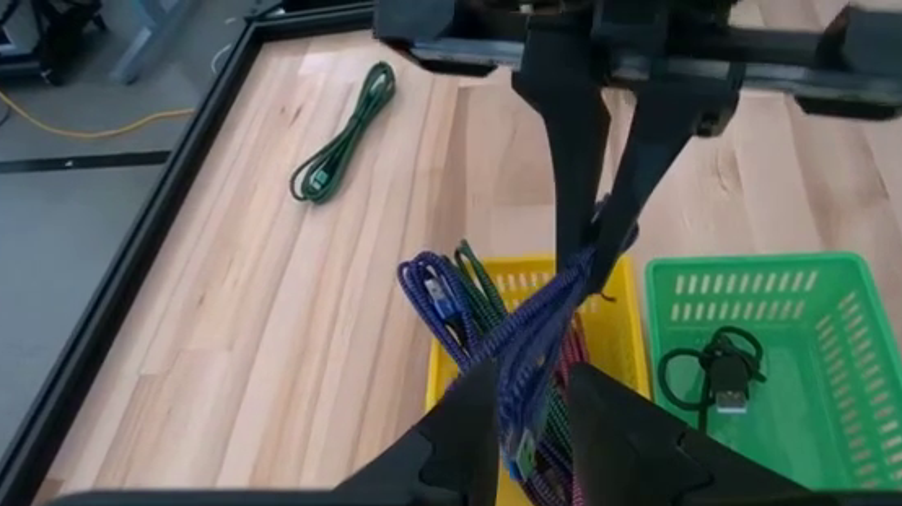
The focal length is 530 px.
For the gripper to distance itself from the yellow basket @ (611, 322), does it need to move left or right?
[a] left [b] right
a

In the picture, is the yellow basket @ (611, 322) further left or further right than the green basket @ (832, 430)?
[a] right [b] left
b

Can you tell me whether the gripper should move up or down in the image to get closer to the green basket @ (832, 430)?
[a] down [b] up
a

